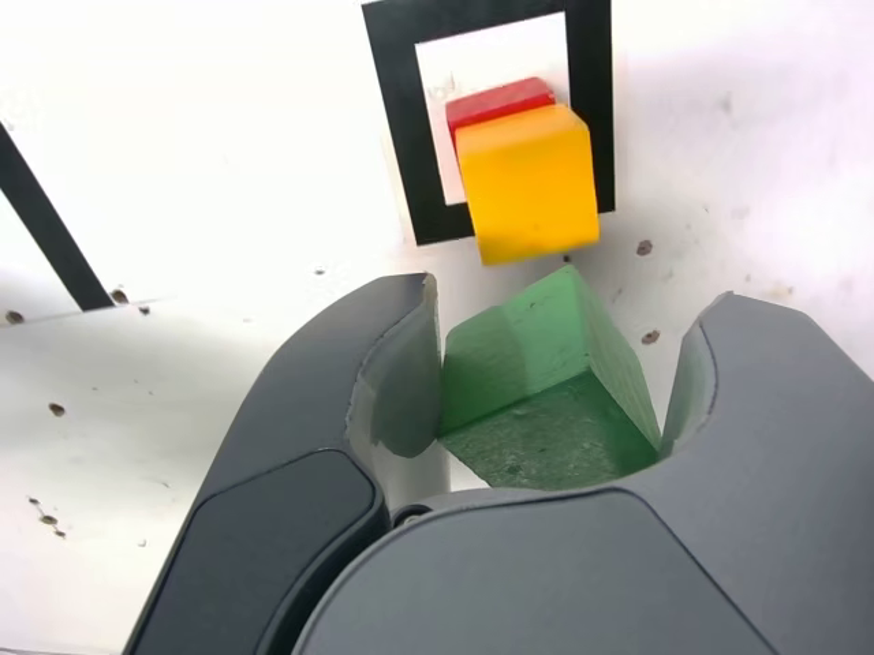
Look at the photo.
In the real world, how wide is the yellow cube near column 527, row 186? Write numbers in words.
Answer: Thirty-nine millimetres
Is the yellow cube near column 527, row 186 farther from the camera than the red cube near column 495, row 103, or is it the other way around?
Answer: The red cube
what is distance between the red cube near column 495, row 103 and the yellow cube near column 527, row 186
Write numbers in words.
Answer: Fifty-five millimetres
